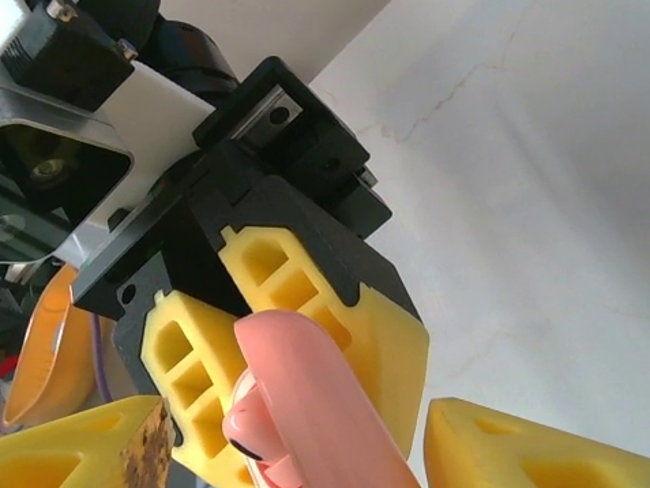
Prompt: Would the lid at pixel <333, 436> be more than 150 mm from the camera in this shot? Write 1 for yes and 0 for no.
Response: 0

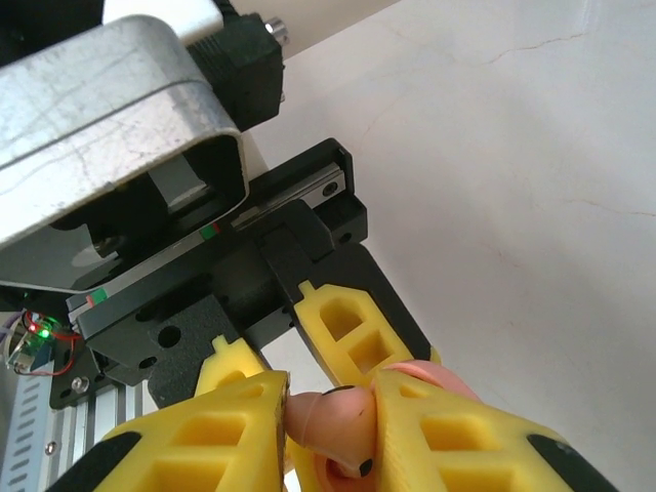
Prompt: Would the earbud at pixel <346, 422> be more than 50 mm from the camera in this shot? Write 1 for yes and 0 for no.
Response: 1

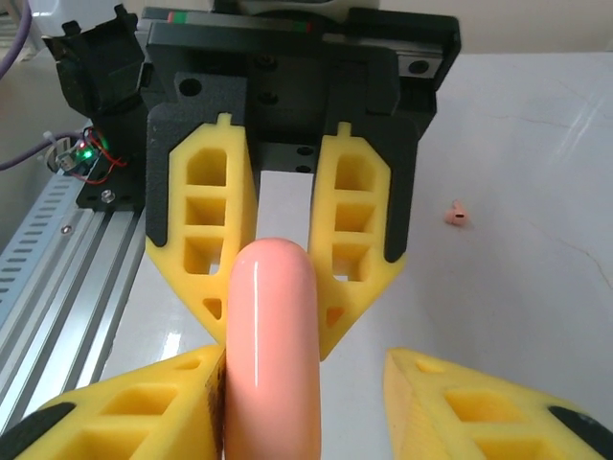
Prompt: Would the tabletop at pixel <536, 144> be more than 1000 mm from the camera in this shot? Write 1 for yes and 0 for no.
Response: 0

